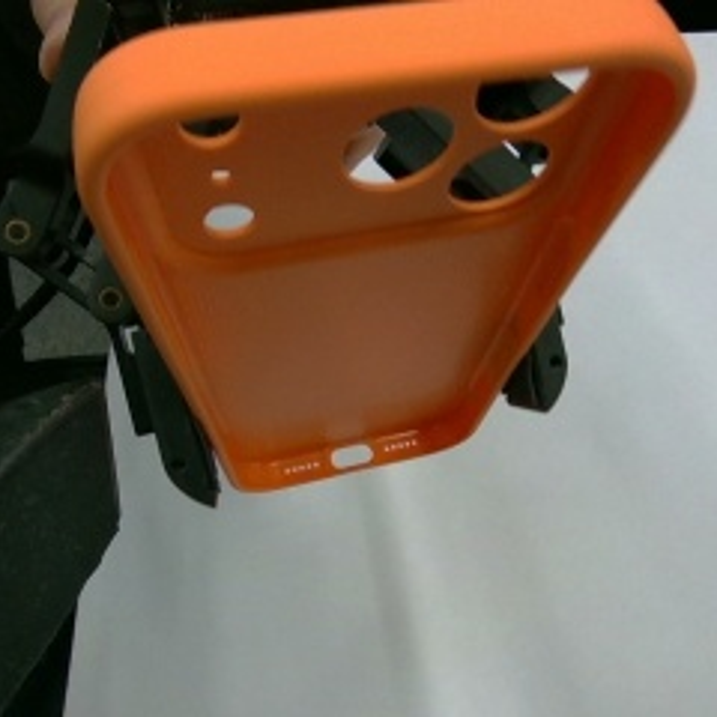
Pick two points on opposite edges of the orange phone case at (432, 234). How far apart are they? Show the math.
Actual span ~ 7.5 cm
Opposite edges: (118, 269), (614, 214)
Span in the image = sqrt((614 - 118)**2 + (269 - 214)**2) = 499 px
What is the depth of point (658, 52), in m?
0.07
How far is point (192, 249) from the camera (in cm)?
9.8
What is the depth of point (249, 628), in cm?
22.8
